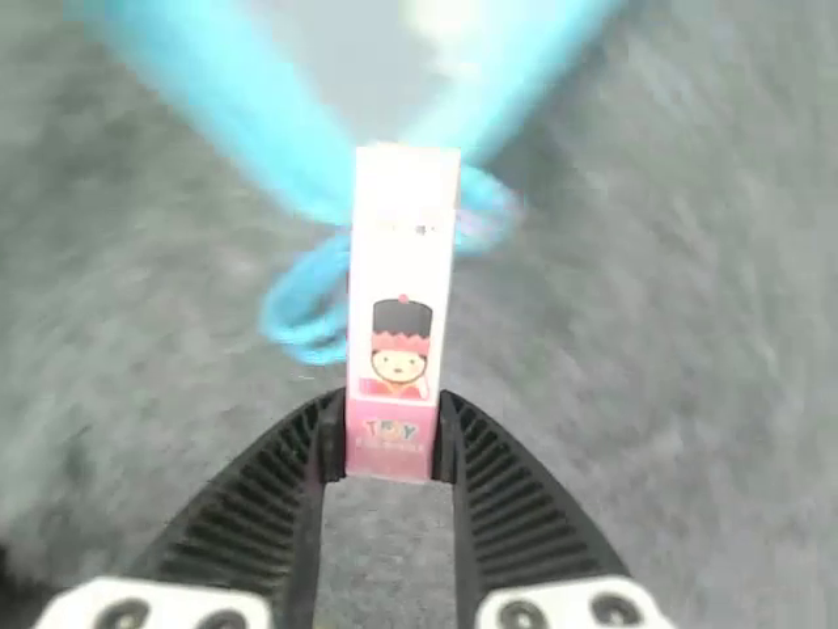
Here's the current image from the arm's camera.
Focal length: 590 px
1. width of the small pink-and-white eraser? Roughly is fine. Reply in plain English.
The small pink-and-white eraser is roughly 19 mm across.
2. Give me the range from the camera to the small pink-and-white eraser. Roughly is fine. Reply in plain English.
The camera is separated from the small pink-and-white eraser by 110 mm.
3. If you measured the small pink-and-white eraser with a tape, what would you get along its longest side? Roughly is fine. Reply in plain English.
Based on the photo, the length of the small pink-and-white eraser is estimated at 67 mm.
